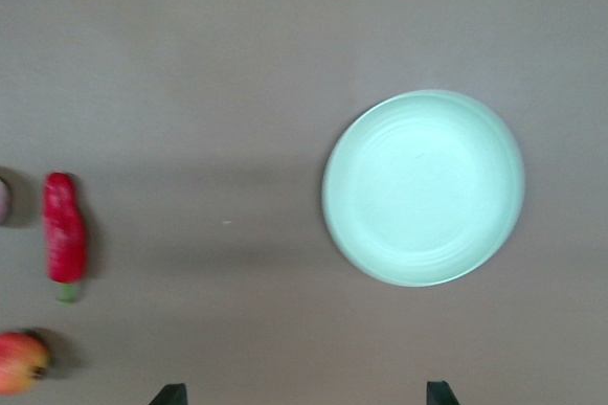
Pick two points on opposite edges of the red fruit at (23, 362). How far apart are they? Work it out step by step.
True size ≈ 7.4 cm
Edge pixels: (23, 333), (23, 390)
Size in pixels = 390 − 333 = 57 px
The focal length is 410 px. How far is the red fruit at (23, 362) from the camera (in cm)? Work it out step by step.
Depth = focal length × true size / size in pixels = 410 × 7.4 / 57 = 53.2 cm
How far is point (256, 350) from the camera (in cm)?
55.1
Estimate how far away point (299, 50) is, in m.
0.458
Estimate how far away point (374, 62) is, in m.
0.458
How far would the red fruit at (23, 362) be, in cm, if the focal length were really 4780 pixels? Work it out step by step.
Depth = focal length × true size / size in pixels = 4780 × 7.4 / 57 = 620.6 cm
